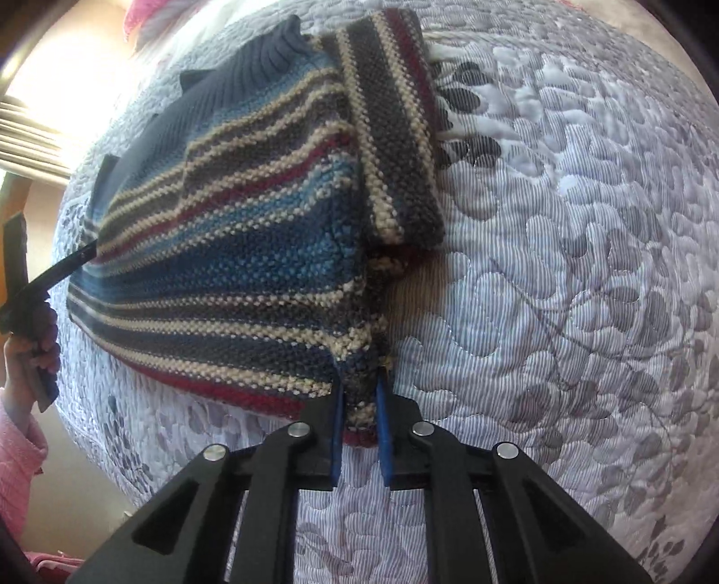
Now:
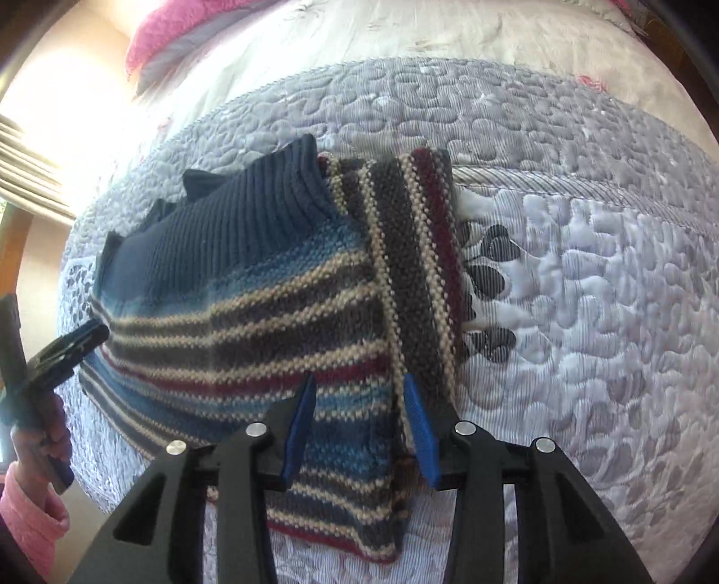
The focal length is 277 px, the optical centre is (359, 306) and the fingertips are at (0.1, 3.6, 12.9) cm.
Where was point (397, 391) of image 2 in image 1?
[366, 171]
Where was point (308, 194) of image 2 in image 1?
[288, 46]
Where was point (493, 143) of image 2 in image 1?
[463, 18]
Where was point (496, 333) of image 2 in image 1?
[477, 141]
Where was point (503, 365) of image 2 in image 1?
[490, 170]
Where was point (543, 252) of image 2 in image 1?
[518, 85]
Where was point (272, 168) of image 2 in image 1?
[261, 43]
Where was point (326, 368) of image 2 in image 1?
[291, 166]
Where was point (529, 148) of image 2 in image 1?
[497, 21]
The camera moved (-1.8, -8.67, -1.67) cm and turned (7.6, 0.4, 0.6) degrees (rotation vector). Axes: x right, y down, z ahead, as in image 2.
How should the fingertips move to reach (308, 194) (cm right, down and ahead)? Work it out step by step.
In image 1: (288, 46)
Lens distortion: too large to triangulate
Estimated depth ≈ 15.9 cm
Right of the camera ≈ -3.1 cm
Down from the camera ≈ -6.9 cm
Offset = (right, down, depth) - fingertips = (-3.1, -6.9, 15.9) - (0.1, 3.6, 12.9) = (-3.2, -10.5, 3.0) cm
Would closing now pinch that exact spot? no
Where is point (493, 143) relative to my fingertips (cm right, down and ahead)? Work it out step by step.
In image 1: (463, 18)
Lens distortion: too large to triangulate
Estimated depth ≈ 15.2 cm
Right of the camera ≈ 9.4 cm
Down from the camera ≈ -11.3 cm
Offset = (right, down, depth) - fingertips = (9.4, -11.3, 15.2) - (0.1, 3.6, 12.9) = (9.3, -14.9, 2.3) cm
Would closing now pinch that exact spot? no
